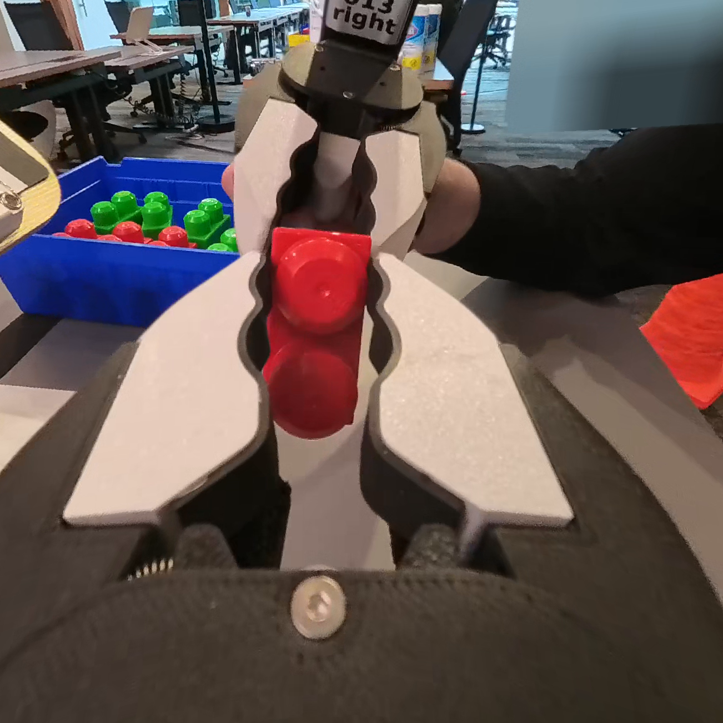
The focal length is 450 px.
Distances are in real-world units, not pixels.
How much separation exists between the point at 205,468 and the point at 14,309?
50.7 centimetres

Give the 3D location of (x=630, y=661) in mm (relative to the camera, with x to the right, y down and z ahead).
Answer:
(28, 31, 56)

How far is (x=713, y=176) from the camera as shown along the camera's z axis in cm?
34.4

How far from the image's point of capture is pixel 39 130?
7.322 feet

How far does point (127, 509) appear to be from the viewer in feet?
0.21

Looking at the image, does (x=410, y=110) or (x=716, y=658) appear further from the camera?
(x=410, y=110)

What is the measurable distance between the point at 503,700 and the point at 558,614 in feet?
0.04

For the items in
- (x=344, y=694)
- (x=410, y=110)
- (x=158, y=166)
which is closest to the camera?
(x=344, y=694)

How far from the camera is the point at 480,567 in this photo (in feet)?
0.23

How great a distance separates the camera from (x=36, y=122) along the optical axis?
7.252ft

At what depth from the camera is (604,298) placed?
0.48m

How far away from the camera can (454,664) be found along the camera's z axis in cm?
5.1

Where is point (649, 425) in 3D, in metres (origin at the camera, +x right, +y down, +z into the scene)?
(0.212, 0.042, 0.366)

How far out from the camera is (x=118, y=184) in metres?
0.52

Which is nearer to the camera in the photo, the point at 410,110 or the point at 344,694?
the point at 344,694

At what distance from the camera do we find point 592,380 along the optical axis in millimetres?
397

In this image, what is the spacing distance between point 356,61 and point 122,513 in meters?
0.23

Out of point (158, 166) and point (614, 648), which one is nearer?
point (614, 648)

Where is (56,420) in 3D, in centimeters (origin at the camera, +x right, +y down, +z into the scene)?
(-5.2, 0.9, 7.3)

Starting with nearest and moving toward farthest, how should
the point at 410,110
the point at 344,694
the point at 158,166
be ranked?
the point at 344,694 < the point at 410,110 < the point at 158,166

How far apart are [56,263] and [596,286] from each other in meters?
0.51

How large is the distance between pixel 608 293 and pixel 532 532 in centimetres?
47.1

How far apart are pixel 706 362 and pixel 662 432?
1.33 meters
